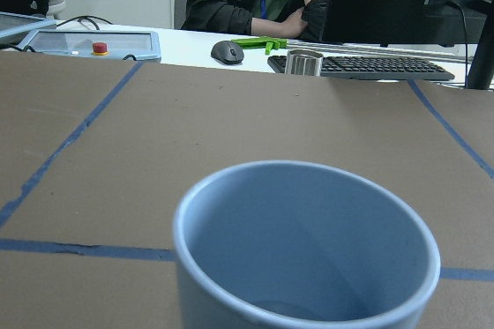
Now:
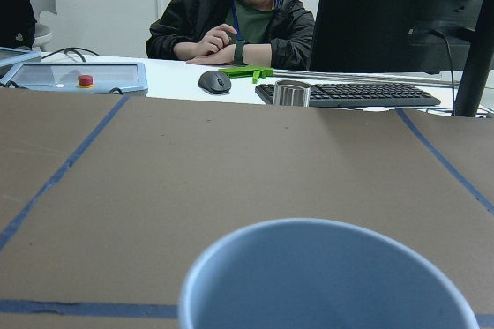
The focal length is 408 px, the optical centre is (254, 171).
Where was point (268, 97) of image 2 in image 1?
[280, 68]
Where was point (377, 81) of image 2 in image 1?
[390, 55]
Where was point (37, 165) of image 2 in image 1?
[56, 124]
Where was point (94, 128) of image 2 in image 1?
[110, 91]
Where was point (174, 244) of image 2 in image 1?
hidden
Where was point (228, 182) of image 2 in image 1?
[238, 144]
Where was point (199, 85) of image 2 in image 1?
[212, 55]
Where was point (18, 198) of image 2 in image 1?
[39, 153]
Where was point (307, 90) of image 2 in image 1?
[319, 60]
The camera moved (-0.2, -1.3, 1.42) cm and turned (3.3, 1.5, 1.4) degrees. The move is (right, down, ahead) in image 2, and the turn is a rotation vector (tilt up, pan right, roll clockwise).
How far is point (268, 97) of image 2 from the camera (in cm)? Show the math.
In image 1: (280, 68)
Lens distortion: small
Corrected for the turn = (280, 68) rotated by (-3.3, -1.5, -1.4) degrees = (267, 92)
Parallax in y = 92 - 97 = -5 px, too small to triangulate
Estimated depth ≈ 92.7 cm
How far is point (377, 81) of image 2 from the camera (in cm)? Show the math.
In image 1: (390, 55)
Lens distortion: small
Corrected for the turn = (390, 55) rotated by (-3.3, -1.5, -1.4) degrees = (374, 78)
Parallax in x = 374 - 377 = -3 px, too small to triangulate
Estimated depth ≈ 113.6 cm
